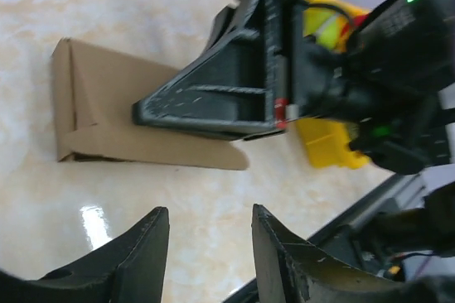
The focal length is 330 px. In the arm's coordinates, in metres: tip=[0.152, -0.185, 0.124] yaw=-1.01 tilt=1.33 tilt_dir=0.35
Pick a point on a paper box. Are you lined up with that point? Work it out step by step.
Paper box: at (99, 97)
Spot straight below the gripper: (107, 245)
Gap right in the image ≈ -0.041 m
Gap up in the image ≈ 0.075 m
Image right, in the arm's axes = (cos(yaw), sin(yaw)) = (cos(-1.01), sin(-1.01)) = (0.532, -0.847)
Image up, in the arm's axes = (-sin(yaw), cos(yaw)) = (0.847, 0.532)
Move = gap right × image right + gap up × image up = -0.041 × (0.532, -0.847) + 0.075 × (0.847, 0.532) = (0.042, 0.075) m
New position = tip + move = (0.152, -0.185) + (0.042, 0.075) = (0.194, -0.110) m
Length of the move = √(0.042² + 0.075²) = 0.086 m
Lined up (within 0.02 m)? 0.086 ≥ 0.02, so no
